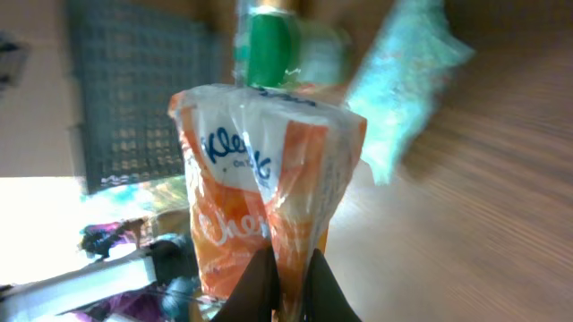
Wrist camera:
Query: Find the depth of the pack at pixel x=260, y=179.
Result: ~8.3 cm.
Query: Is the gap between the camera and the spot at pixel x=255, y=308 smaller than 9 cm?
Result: Yes.
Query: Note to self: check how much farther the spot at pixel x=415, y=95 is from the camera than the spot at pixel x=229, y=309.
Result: ~11.8 cm.
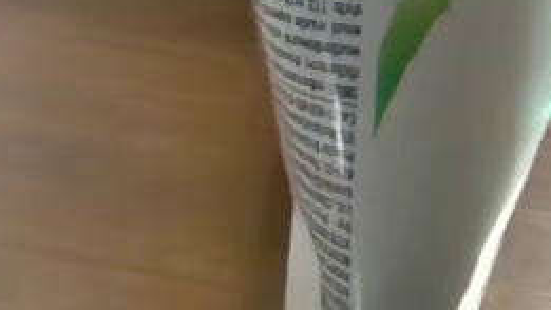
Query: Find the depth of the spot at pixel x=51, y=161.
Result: ~15.1 cm.
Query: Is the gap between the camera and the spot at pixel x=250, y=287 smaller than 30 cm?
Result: Yes.
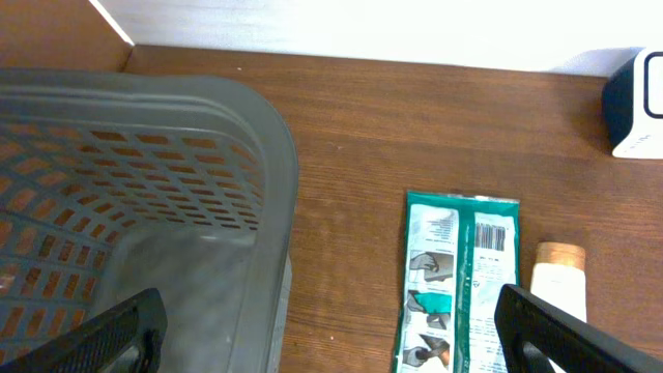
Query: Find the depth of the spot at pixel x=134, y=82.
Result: ~19.9 cm.
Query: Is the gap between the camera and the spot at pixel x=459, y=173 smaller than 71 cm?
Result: Yes.
